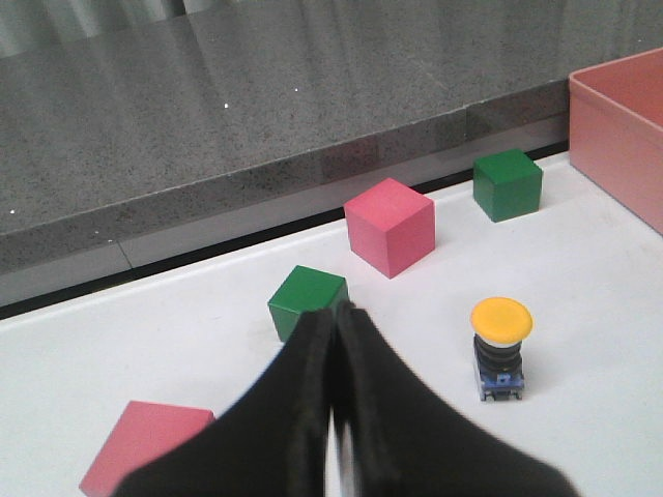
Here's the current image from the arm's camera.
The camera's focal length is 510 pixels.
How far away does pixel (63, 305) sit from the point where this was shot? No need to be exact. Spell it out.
fifty-one centimetres
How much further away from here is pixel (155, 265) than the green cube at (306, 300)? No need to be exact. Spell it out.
twelve centimetres
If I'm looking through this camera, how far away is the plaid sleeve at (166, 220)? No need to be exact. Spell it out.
can't see any plaid sleeve
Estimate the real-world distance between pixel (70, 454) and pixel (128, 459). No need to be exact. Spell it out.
eleven centimetres
